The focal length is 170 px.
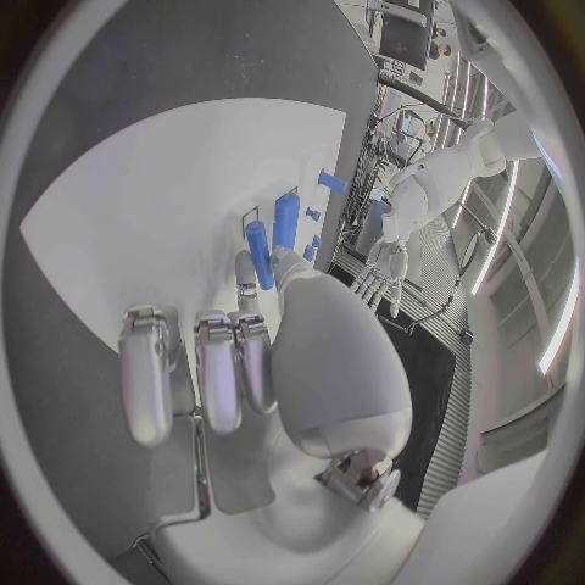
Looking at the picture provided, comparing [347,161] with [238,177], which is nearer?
[238,177]

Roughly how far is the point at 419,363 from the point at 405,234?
1.219 meters

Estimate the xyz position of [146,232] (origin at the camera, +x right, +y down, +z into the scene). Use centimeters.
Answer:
(-7.7, -2.7, 6.9)

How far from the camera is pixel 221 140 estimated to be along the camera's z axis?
8.4 centimetres

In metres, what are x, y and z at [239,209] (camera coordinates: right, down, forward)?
(-0.039, -0.055, 0.126)

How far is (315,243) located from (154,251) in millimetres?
299

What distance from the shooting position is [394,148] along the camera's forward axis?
808 millimetres

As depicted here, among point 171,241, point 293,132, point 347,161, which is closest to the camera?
point 171,241

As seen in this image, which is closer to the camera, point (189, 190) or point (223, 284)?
point (189, 190)

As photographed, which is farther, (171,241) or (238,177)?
(238,177)

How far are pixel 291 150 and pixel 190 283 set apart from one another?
0.143 metres

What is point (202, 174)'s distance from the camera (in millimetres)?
85

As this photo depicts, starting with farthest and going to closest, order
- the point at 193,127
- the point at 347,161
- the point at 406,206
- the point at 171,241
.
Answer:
1. the point at 347,161
2. the point at 406,206
3. the point at 171,241
4. the point at 193,127

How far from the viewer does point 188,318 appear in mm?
123

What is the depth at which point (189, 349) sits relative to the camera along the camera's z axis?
5.30 inches

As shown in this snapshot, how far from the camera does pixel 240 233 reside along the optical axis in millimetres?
140

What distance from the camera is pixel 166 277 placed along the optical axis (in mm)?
91

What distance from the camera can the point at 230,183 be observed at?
0.349 feet

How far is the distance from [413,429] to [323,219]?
138.6 centimetres

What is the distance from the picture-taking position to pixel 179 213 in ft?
0.272

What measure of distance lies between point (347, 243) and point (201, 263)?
0.863 m

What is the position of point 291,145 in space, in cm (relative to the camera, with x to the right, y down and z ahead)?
(0.5, -12.2, 14.4)

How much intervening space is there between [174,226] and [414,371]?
1508 mm
